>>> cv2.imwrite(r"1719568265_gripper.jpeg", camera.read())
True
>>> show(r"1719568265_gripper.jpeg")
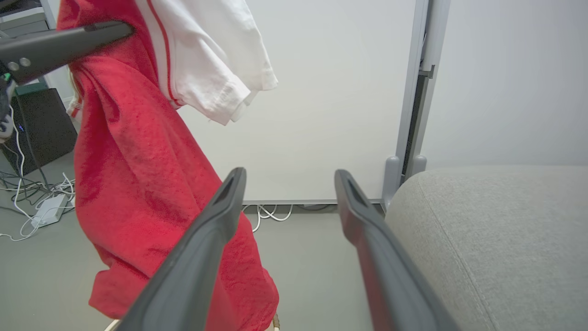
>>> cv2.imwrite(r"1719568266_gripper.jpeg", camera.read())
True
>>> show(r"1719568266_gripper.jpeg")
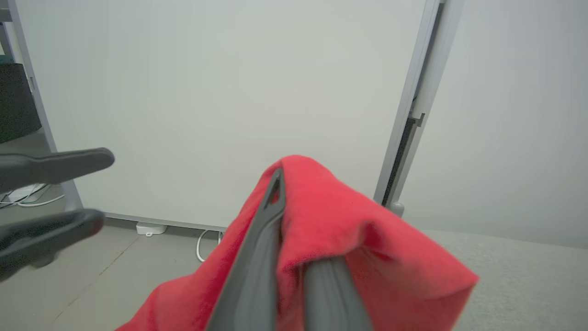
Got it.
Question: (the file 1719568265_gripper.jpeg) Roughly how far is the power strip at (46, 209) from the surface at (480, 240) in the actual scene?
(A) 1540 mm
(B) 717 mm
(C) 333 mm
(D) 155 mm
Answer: (A) 1540 mm

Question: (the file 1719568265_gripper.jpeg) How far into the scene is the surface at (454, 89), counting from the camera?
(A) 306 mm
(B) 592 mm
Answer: (B) 592 mm

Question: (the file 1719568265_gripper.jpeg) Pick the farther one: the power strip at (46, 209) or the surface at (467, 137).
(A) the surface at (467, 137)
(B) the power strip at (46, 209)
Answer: (B) the power strip at (46, 209)

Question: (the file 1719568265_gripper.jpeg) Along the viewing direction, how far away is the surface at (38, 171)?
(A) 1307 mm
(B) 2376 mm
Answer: (A) 1307 mm

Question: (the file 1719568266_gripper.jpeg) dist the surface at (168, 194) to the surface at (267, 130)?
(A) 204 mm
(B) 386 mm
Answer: (B) 386 mm

